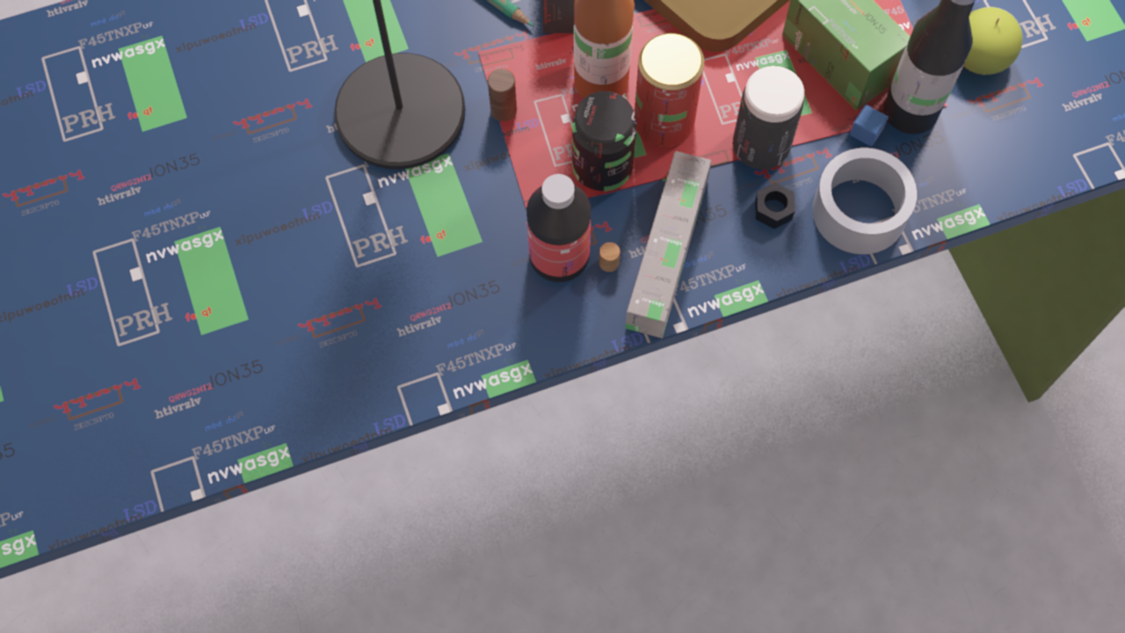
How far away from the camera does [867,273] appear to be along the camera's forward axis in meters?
1.466

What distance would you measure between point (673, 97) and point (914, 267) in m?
1.116

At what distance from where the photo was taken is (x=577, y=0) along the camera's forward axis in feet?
4.610

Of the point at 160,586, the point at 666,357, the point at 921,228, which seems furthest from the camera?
the point at 666,357

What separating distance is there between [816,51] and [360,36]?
50.0 cm

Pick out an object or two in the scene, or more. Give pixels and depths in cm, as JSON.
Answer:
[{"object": "can", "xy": [668, 89], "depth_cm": 139.6}, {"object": "bottle", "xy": [558, 229], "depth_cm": 134.8}]

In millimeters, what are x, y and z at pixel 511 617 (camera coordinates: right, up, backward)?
(-78, -466, -2178)

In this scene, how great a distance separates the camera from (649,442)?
228.6 cm

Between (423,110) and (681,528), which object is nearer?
(423,110)

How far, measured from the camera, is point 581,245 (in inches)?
54.67

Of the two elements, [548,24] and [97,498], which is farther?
[548,24]

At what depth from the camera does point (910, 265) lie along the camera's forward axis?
2.404 m

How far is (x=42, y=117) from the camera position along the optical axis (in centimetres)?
152.6

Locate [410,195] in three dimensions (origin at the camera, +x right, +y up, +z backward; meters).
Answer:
(-0.161, 0.128, -1.487)

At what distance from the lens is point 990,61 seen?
1.494 meters

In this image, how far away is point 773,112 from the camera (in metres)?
1.393

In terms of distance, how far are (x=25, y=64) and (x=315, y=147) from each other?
0.342 m

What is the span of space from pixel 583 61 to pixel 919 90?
0.345 meters
